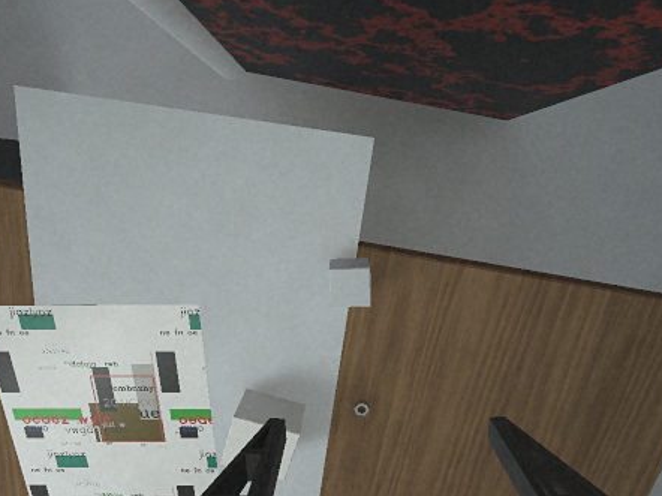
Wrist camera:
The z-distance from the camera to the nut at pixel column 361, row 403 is 31.4 centimeters.
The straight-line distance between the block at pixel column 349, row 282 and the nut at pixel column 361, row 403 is 13.6 centimeters.
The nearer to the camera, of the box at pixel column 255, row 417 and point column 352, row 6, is the box at pixel column 255, row 417.
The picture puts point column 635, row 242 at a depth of 89.3 centimeters.
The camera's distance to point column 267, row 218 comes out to 28.6 centimeters.
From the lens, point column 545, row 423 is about 31.8 centimeters away.
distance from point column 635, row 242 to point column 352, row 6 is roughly 99.6 centimeters
